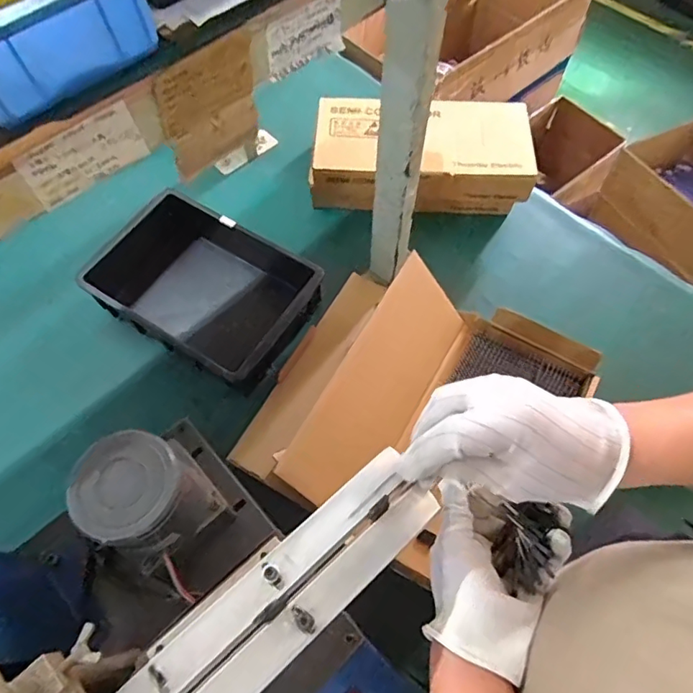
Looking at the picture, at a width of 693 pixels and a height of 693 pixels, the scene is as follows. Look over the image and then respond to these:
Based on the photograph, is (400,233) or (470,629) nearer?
(470,629)

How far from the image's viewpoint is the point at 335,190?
2.651 feet

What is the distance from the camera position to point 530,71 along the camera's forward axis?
4.543 feet

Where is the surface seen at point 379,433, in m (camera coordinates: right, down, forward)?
(0.044, 0.115, 0.688)

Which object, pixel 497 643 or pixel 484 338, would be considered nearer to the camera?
pixel 497 643

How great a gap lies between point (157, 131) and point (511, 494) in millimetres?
359

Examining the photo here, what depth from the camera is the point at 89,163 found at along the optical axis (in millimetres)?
367

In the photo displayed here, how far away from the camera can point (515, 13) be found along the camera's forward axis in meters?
1.586

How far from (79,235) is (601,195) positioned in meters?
1.179

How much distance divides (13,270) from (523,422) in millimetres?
881

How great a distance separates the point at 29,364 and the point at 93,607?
558 millimetres

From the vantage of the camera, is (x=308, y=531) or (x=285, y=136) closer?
(x=308, y=531)

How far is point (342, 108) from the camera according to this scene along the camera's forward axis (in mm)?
831

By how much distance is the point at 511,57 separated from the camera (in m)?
1.339

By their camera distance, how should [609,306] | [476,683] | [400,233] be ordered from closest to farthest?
[476,683] < [400,233] < [609,306]

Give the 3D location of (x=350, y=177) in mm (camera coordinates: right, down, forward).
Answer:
(6, -252, 770)

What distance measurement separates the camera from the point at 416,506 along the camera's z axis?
349 mm

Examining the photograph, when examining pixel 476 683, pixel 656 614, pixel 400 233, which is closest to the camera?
pixel 656 614

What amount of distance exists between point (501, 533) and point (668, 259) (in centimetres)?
98.7

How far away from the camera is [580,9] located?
1364mm

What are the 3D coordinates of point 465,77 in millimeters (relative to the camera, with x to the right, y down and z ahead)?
(285, -646, 1240)

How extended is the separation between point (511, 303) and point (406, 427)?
265 mm

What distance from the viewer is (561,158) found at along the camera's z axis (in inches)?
69.84
